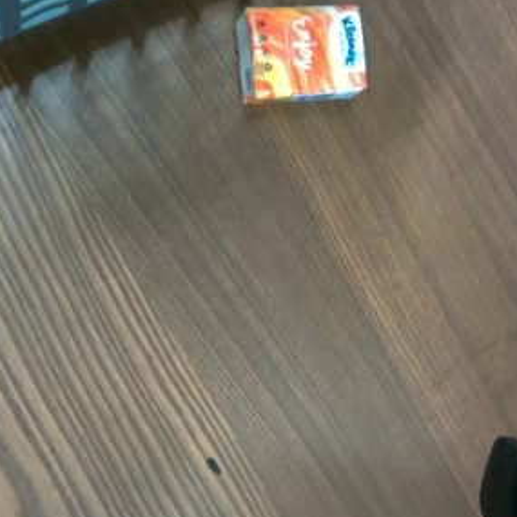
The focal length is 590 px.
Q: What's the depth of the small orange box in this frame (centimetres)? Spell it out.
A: thirty-four centimetres
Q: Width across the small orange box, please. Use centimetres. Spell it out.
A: five centimetres
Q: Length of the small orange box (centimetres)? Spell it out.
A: eight centimetres
